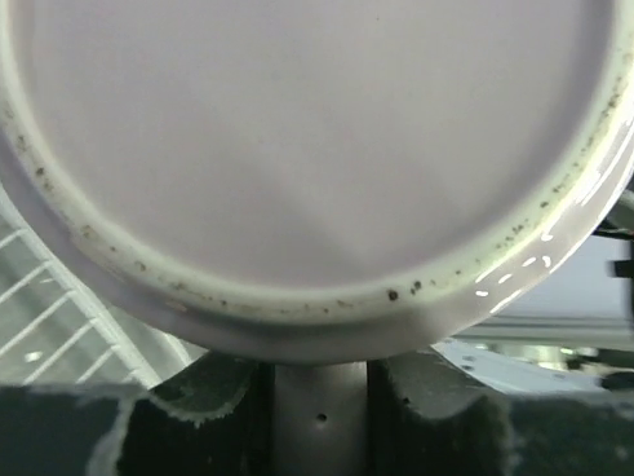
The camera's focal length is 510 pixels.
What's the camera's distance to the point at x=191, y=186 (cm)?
7.3
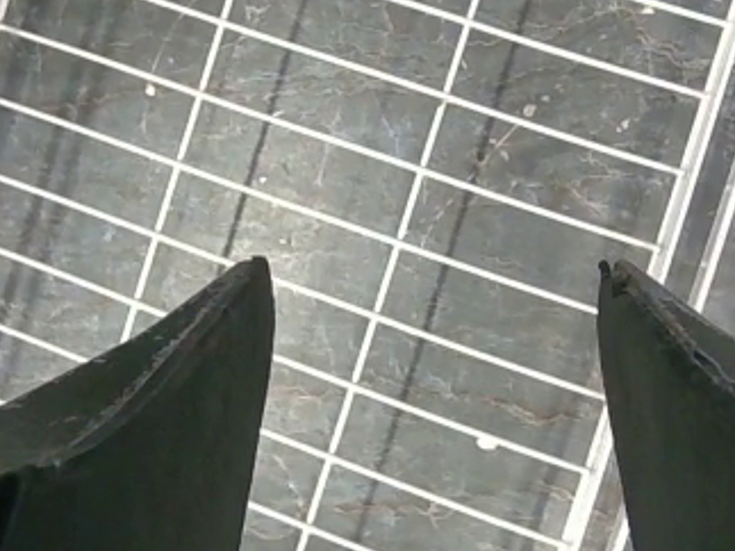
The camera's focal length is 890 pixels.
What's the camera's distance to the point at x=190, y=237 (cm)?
36.7
